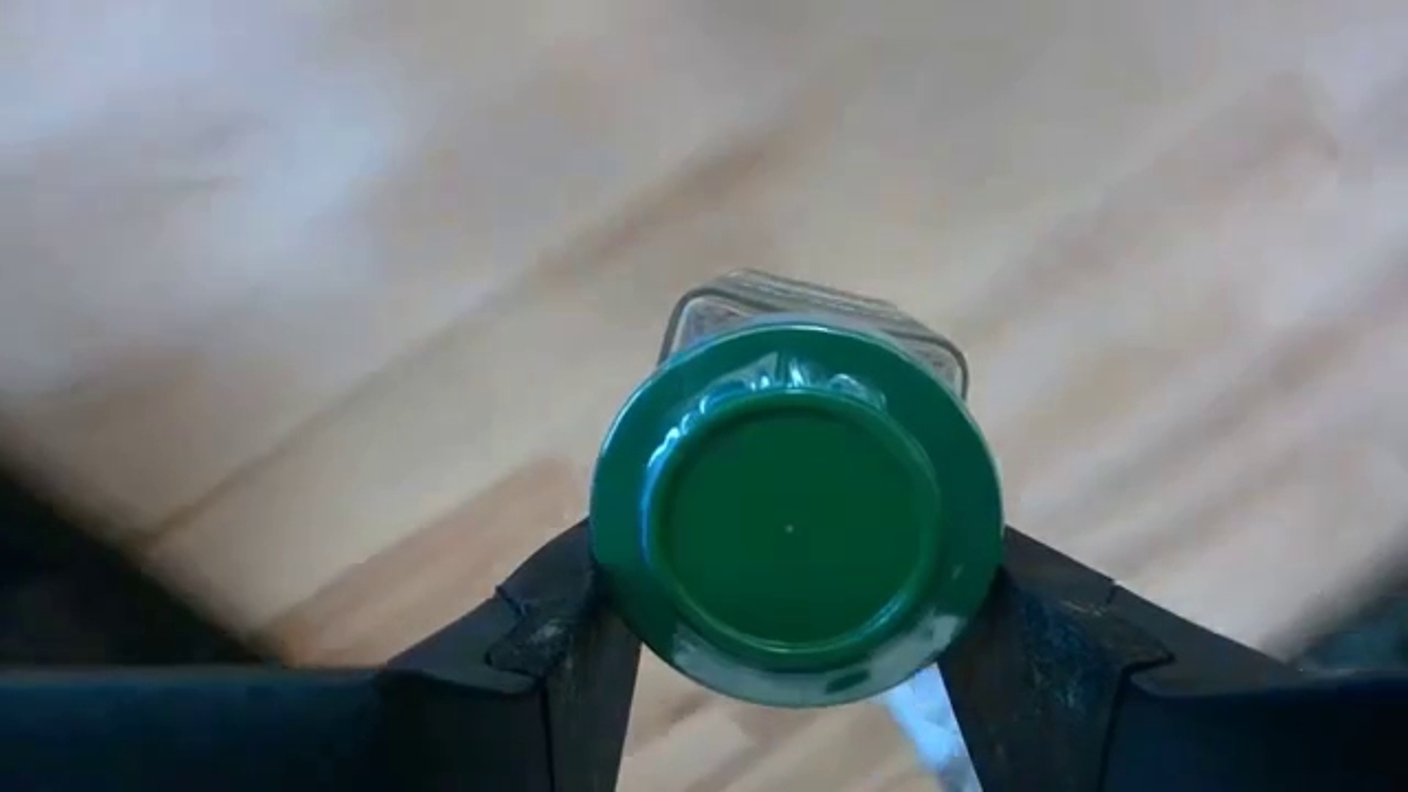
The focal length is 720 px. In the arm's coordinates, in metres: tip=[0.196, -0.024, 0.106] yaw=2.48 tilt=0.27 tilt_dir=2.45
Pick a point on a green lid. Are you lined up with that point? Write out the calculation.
Green lid: at (793, 511)
Going straight down, the gripper lands at: (774, 526)
Error right in the picture: about -0.009 m (measured in the arm's xy plane; from this camera angle, the point appears right of the landing spot)
Error up in the picture: about 0.020 m
Picture right, in the arm's axes = (cos(yaw), sin(yaw)) = (cos(2.48), sin(2.48)) = (-0.789, 0.614)
Picture up, in the arm's axes = (-sin(yaw), cos(yaw)) = (-0.614, -0.789)
Move = error right * picture right + error up * picture up = -0.009 * (-0.789, 0.614) + 0.020 * (-0.614, -0.789) = (-0.005, -0.021) m
New position = tip + move = (0.196, -0.024) + (-0.005, -0.021) = (0.191, -0.045) m
Distance to move = sqrt((-0.005)^2 + (-0.021)^2) = 0.022 m
Lined up (within 0.02 m)? 0.022 >= 0.02, so no
